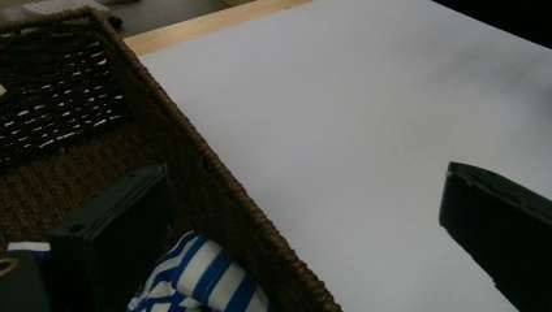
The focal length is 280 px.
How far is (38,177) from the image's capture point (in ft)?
0.83

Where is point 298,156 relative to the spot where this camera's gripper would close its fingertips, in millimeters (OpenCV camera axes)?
(14, -7, 186)

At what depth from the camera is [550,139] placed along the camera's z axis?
0.34m

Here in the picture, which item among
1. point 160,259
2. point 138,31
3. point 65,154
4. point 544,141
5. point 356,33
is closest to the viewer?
point 160,259

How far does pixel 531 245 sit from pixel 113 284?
93 millimetres

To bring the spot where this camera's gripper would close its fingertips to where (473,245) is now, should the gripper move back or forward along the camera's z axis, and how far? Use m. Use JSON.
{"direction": "back", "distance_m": 0.035}

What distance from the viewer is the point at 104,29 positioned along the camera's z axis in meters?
0.21

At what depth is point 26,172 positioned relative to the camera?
25.5 centimetres

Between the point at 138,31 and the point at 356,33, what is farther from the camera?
the point at 138,31

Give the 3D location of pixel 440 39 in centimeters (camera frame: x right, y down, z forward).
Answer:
(28.0, -19.9, 47.8)

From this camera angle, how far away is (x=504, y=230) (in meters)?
0.07

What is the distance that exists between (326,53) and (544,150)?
29.8 cm

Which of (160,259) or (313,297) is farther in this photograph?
(160,259)

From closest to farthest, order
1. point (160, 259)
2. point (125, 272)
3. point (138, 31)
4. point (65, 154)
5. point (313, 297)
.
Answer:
point (125, 272) → point (313, 297) → point (160, 259) → point (65, 154) → point (138, 31)

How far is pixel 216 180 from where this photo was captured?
0.467ft

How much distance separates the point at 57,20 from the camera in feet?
0.72

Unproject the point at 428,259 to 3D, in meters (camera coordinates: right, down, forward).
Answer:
(0.129, 0.088, 0.238)

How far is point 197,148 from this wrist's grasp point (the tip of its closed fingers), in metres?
0.06

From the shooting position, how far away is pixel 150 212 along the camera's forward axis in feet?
0.26

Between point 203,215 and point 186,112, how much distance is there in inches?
6.14

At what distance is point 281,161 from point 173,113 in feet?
0.50

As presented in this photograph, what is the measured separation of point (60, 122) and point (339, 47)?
378 mm

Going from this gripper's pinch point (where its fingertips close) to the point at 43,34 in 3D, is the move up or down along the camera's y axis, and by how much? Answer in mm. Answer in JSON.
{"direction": "up", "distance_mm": 103}

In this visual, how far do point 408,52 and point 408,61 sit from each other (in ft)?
0.09

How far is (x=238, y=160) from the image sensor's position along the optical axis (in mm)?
291

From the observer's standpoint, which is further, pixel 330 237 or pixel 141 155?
pixel 141 155

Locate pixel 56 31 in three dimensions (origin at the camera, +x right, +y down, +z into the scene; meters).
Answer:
(-0.174, -0.099, 0.223)
